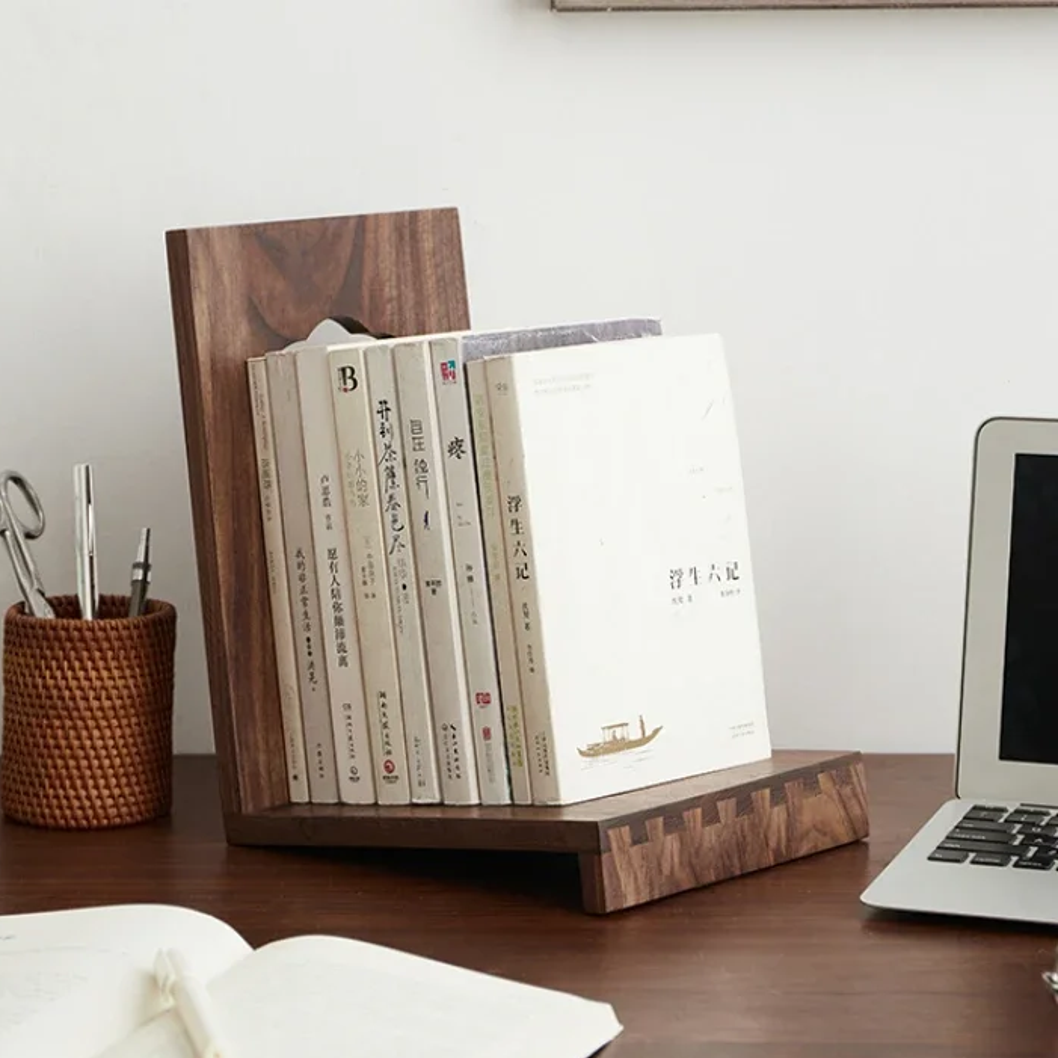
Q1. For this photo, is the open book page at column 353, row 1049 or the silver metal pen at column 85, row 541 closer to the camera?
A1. the open book page

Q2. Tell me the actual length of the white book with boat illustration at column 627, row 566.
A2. 20 cm

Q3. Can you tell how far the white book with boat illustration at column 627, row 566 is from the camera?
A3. 126 cm

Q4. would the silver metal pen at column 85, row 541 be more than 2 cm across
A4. no

